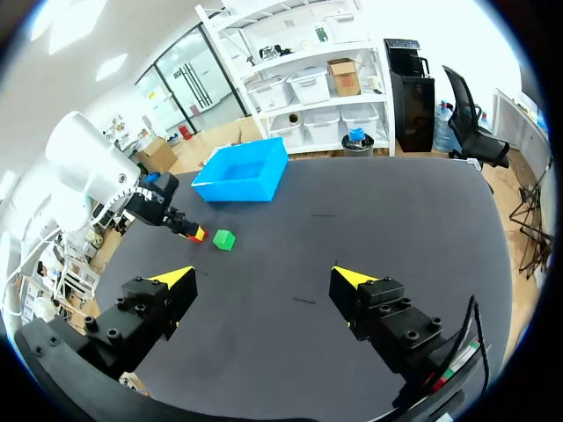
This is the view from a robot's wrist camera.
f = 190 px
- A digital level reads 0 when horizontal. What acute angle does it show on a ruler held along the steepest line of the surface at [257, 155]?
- ~85 deg.
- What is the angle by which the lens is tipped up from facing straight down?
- ~45 deg.
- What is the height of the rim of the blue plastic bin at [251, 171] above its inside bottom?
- ~7 centimetres.
